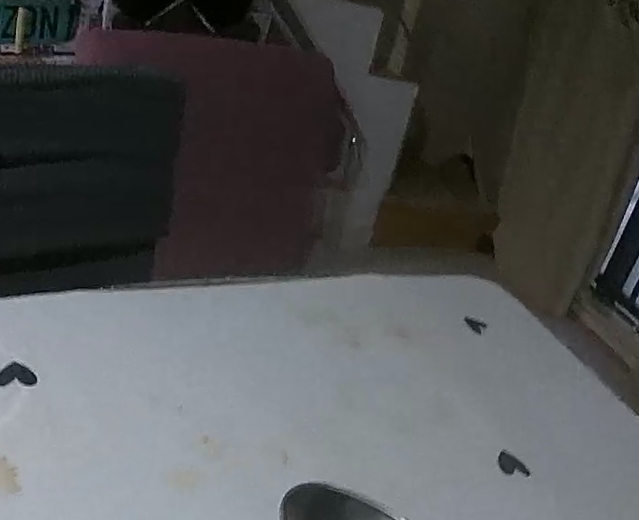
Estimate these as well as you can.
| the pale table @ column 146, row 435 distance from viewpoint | 0.40 meters |
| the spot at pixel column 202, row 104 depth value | 1.85 meters |
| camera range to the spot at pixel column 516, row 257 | 3.01 meters |
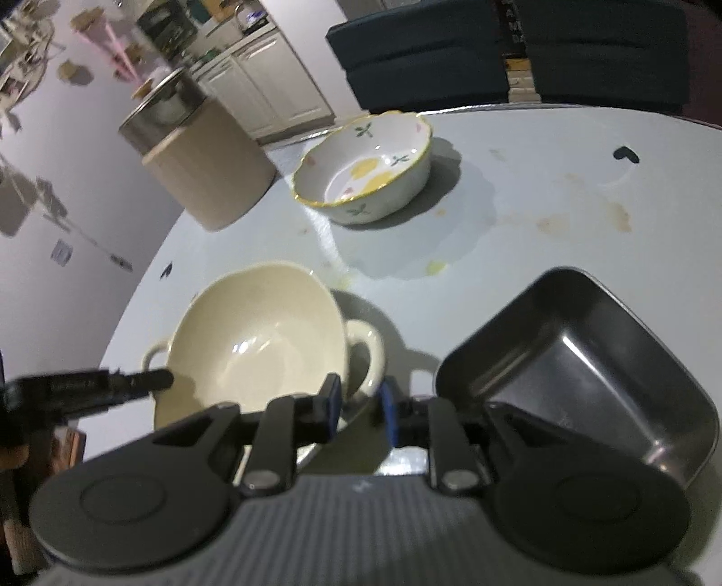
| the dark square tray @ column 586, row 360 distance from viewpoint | 0.19 meters |
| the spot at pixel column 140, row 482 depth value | 0.05 meters |
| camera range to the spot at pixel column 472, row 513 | 0.05 meters |
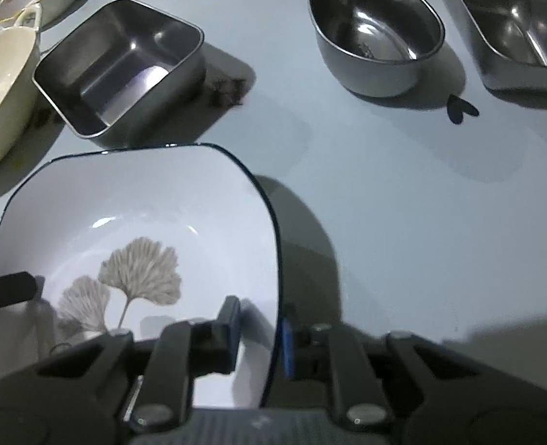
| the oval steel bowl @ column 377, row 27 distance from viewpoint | 0.27 meters |
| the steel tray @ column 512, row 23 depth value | 0.26 meters |
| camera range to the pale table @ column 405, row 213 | 0.23 meters |
